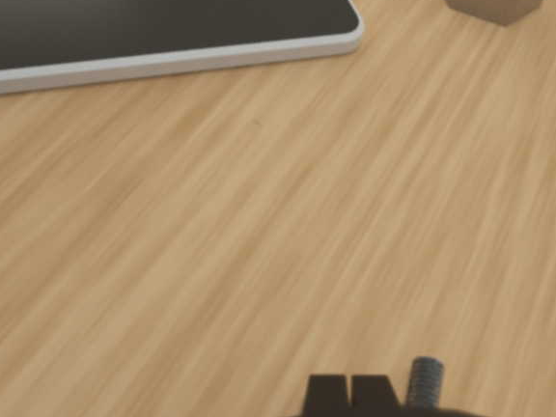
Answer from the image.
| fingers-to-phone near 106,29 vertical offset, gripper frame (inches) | up by 3 |
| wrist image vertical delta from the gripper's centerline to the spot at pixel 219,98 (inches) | up by 2 |
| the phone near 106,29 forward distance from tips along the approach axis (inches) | 3 |
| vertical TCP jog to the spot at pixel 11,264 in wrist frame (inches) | up by 1 |
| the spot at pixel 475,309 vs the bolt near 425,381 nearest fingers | bolt near 425,381 |
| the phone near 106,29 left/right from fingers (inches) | left by 3 |
